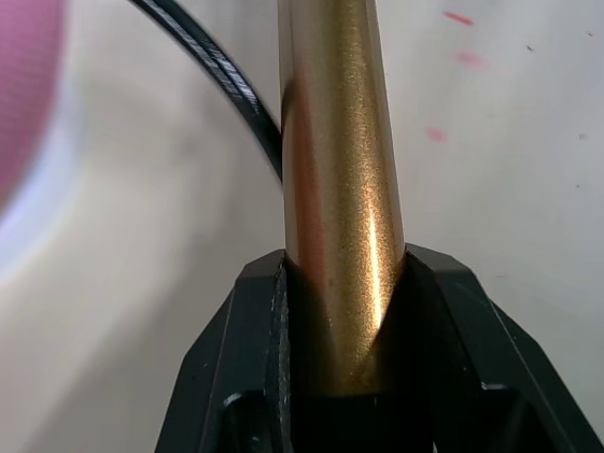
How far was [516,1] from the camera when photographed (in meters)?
0.157

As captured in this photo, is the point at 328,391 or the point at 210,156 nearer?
the point at 328,391

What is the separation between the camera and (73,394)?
0.391 feet

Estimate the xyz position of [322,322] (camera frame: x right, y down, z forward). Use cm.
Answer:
(0.4, 1.7, 7.7)

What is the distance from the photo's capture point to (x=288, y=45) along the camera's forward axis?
0.102 m

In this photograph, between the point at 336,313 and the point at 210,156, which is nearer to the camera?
the point at 336,313

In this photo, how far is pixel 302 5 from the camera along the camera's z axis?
0.100m

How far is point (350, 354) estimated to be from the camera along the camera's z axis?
0.241ft

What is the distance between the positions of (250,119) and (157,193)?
5.0cm

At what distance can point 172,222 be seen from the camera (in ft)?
0.443

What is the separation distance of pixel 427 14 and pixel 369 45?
7.8cm

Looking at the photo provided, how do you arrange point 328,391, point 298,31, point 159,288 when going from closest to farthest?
point 328,391 → point 298,31 → point 159,288

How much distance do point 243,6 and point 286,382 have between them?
142 mm

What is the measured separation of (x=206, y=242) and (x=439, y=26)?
0.381 feet

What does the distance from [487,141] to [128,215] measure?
4.71 inches

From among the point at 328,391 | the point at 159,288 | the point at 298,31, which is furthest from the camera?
the point at 159,288

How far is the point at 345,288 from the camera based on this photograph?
0.253ft

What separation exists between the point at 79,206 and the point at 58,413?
6.3 cm

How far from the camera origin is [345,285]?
77 mm

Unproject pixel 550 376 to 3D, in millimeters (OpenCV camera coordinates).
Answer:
(36, 22, 60)

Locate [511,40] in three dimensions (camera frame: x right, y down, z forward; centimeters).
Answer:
(7.7, -6.8, 15.1)

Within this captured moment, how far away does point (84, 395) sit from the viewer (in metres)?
0.119

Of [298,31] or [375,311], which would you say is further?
[298,31]
